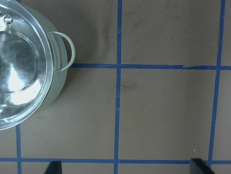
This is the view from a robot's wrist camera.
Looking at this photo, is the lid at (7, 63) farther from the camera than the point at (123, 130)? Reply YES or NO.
NO.
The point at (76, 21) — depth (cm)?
Close to 48.1cm.
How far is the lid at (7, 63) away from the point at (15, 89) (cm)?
They're about 5.5cm apart.
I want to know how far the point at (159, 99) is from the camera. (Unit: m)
Roughly 0.513m.
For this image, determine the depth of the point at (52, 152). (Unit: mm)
525mm, roughly.
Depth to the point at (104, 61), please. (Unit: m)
The point at (104, 61) sits about 0.496m away.
